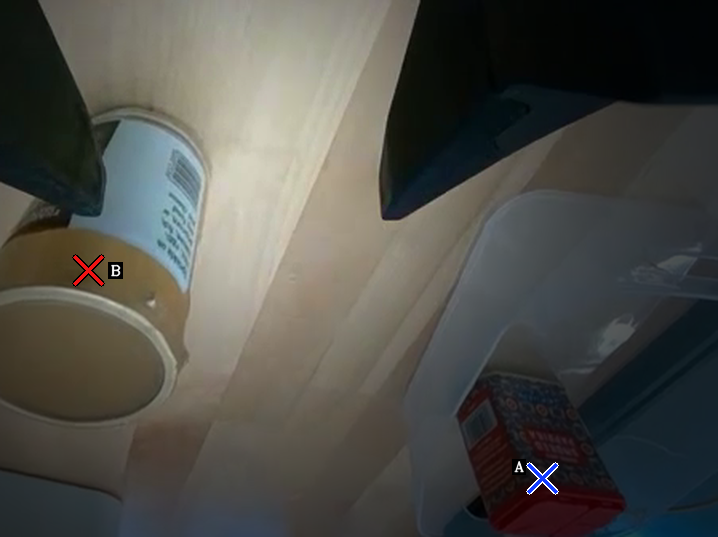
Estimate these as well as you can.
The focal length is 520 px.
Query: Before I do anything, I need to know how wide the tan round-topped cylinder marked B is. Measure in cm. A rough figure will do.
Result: 5 centimeters.
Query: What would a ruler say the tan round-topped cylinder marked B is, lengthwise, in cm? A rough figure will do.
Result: 12 centimeters.
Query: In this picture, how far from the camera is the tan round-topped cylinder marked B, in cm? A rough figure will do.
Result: 13 centimeters.
